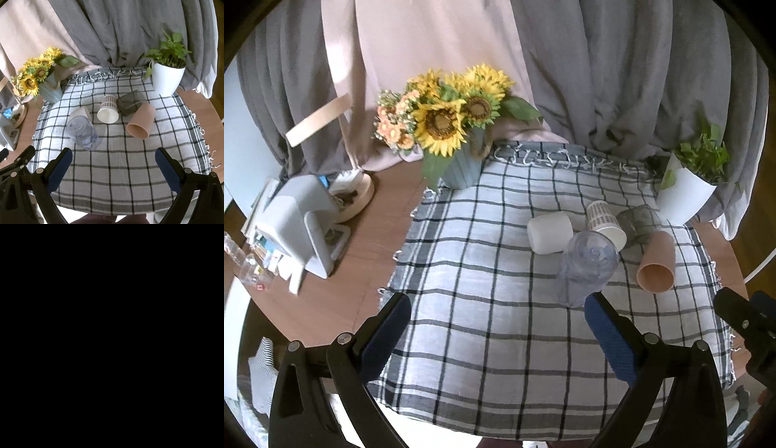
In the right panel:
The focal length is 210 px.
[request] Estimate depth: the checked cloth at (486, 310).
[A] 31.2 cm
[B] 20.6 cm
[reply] [A] 31.2 cm
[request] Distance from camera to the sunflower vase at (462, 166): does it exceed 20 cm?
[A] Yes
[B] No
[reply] [A] Yes
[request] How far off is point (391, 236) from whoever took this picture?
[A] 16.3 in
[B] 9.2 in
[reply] [A] 16.3 in
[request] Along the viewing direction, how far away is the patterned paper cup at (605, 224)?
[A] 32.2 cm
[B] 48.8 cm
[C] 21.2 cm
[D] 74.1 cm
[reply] [A] 32.2 cm
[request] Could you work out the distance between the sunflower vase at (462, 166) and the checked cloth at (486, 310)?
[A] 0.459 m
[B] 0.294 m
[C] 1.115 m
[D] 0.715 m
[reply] [B] 0.294 m
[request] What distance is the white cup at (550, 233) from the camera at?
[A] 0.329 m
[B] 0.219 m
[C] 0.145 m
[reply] [A] 0.329 m
